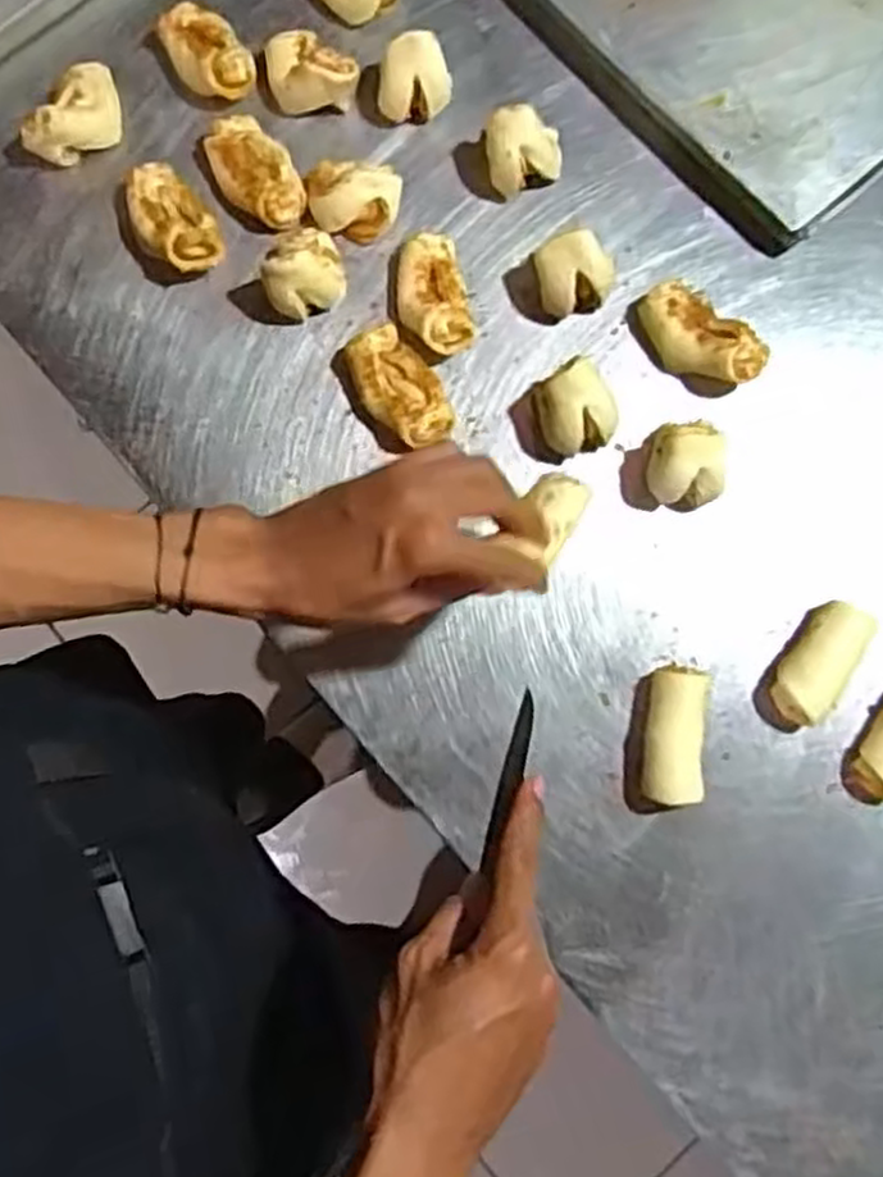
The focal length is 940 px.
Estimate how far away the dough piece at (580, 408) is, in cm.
63.0
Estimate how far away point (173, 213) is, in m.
0.65
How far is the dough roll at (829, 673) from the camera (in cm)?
61.4
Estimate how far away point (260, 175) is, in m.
0.65
